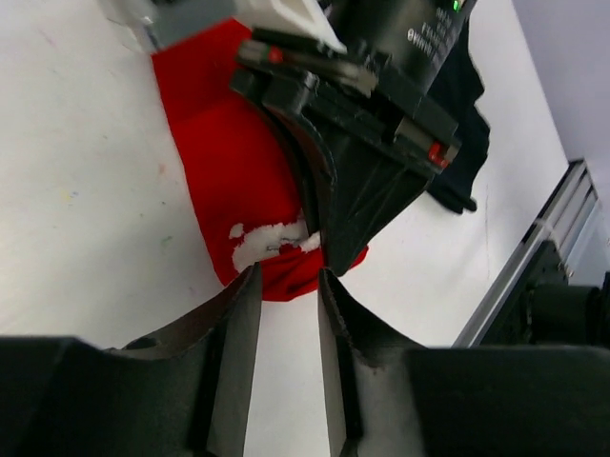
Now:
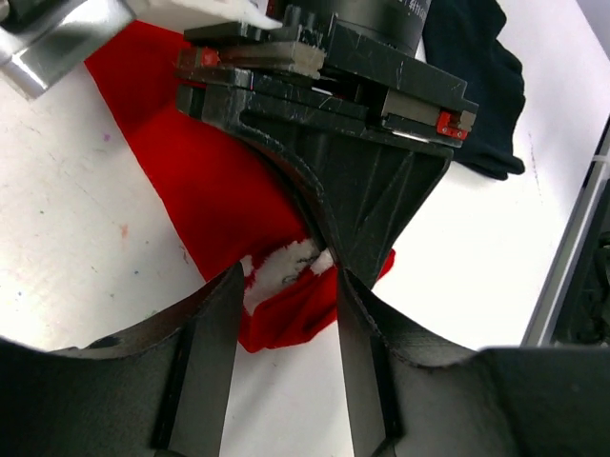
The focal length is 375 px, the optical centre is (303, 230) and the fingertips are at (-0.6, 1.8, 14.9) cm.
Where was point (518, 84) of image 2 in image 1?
[484, 143]
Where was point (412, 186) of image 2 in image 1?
[396, 196]
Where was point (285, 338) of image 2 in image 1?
[270, 294]
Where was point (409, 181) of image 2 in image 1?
[394, 191]
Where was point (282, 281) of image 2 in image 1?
[266, 248]
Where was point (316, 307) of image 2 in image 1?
[299, 277]
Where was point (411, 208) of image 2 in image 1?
[390, 215]
